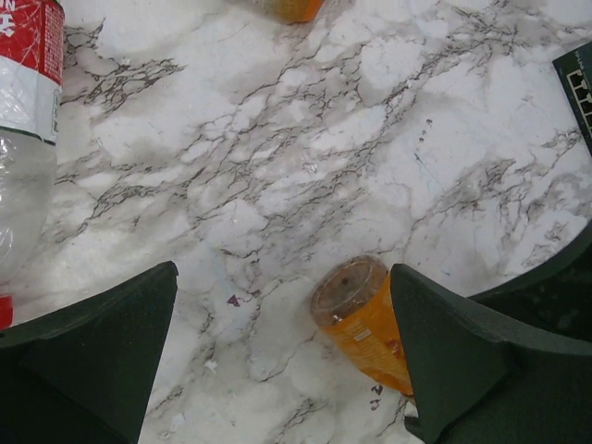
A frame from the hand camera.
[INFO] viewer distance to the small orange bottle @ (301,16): 10.5 in.
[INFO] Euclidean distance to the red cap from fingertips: 6.1 in.
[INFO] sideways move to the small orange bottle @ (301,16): Right: 0.3 in.
